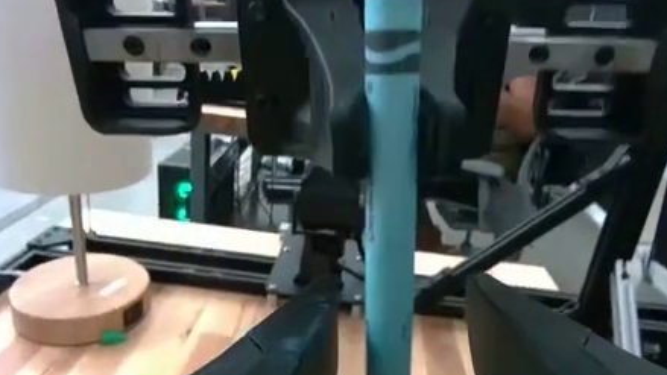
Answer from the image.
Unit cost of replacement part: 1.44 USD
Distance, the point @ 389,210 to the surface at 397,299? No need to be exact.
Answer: approx. 2 cm
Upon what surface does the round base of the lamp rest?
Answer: The round base of the lamp rests on the wooden tabletop.
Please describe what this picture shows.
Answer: The picture shows a light-blue cylindrical object held upright close to the camera between dark gripper parts, with a wooden tabletop, a lamp and black robotic equipment behind it.
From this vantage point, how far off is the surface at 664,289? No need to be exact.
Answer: approx. 239 cm
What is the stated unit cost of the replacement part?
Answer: The stated unit cost of the replacement part is 1.44 USD.
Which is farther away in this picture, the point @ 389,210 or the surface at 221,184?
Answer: the surface at 221,184
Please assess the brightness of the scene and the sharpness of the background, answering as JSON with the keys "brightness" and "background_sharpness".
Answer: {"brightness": "bright", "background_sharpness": "somewhat blurry"}
